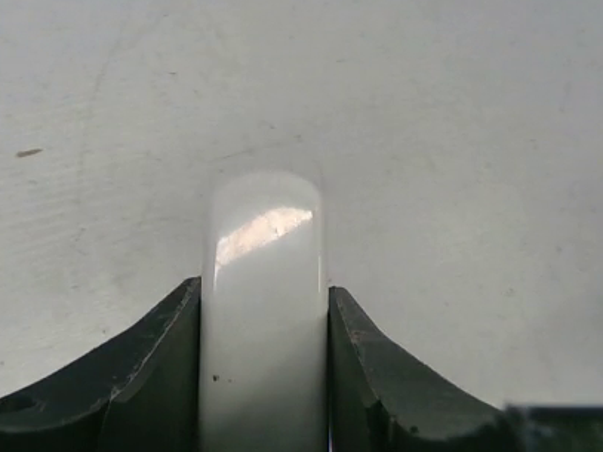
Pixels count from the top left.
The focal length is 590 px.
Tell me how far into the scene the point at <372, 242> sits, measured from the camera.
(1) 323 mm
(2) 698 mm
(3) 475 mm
(1)
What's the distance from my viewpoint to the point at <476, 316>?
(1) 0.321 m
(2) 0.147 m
(1)
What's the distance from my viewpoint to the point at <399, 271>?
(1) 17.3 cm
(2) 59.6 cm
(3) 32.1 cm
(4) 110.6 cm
(3)
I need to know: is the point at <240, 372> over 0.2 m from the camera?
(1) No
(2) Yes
(1)
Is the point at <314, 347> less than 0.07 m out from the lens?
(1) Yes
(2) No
(2)
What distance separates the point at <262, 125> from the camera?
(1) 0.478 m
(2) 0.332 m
(2)
